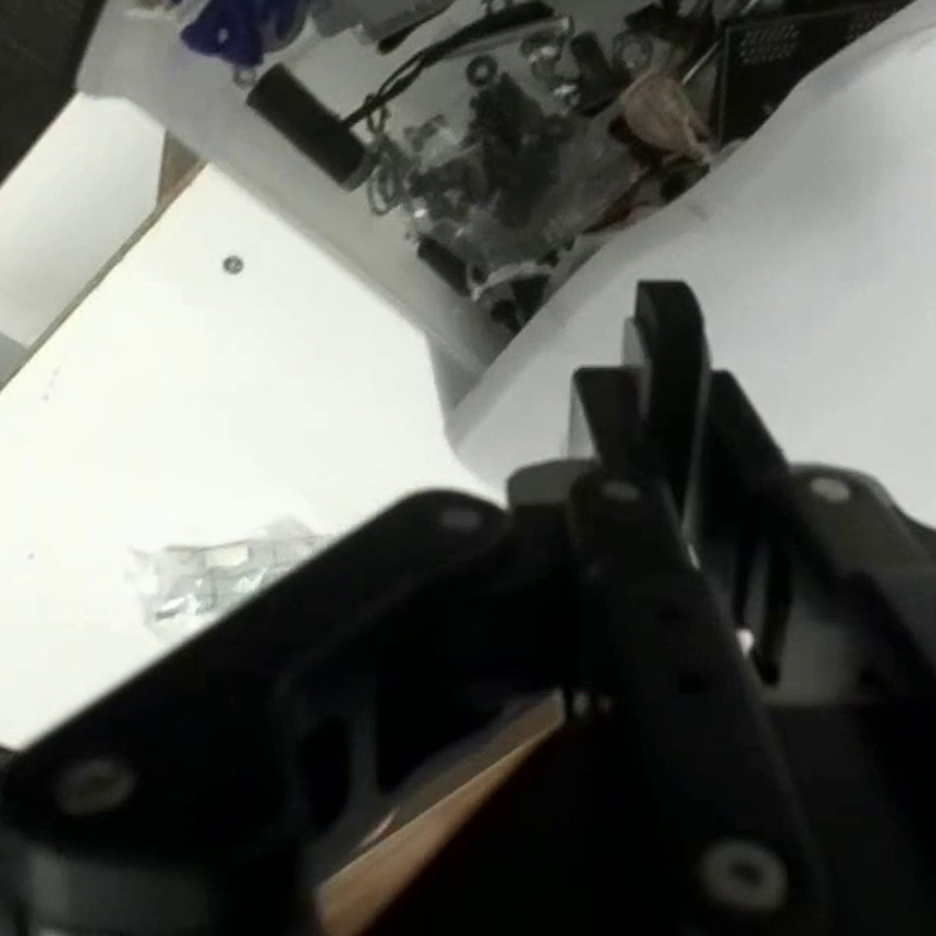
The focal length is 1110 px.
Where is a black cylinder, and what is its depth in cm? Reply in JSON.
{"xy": [283, 100], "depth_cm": 26.0}
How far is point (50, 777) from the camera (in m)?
0.083
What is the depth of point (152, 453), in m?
0.474
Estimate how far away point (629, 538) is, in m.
0.116
